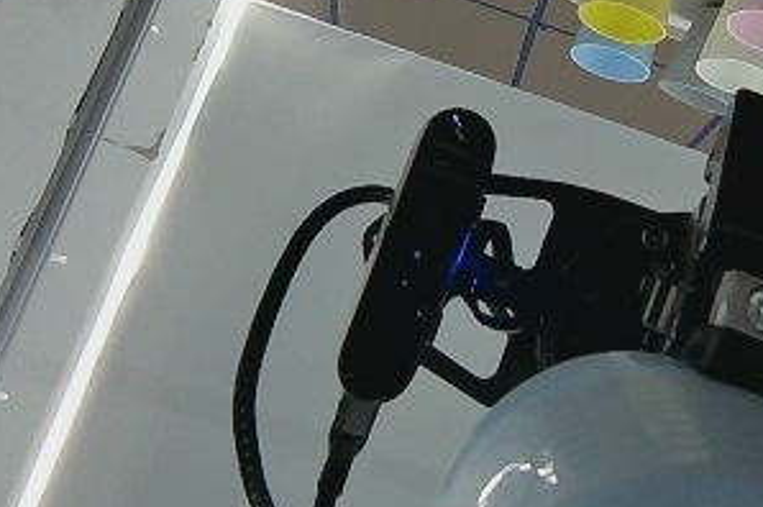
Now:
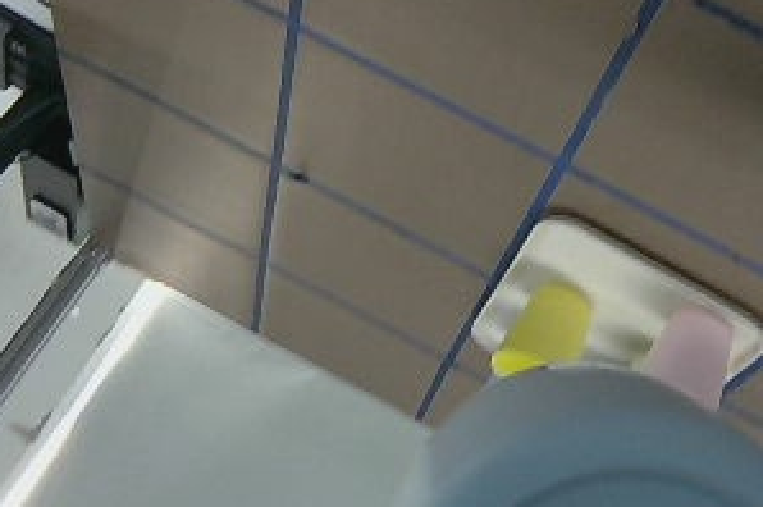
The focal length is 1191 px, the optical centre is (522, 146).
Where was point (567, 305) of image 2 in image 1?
out of view
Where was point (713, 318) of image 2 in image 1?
out of view
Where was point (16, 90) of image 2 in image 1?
out of view
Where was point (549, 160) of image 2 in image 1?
out of view
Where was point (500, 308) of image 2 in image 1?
out of view
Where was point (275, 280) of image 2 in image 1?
out of view
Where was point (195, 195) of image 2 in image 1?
out of view
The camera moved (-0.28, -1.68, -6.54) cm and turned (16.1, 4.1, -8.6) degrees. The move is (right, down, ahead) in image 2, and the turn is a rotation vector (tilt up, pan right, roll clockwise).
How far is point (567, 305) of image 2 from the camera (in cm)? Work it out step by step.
Same point in image 1: out of view, so can't triangulate
Depth ≈ 107.4 cm
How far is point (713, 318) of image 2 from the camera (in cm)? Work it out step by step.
Same point in image 1: out of view, so can't triangulate
Depth ≈ 100.3 cm
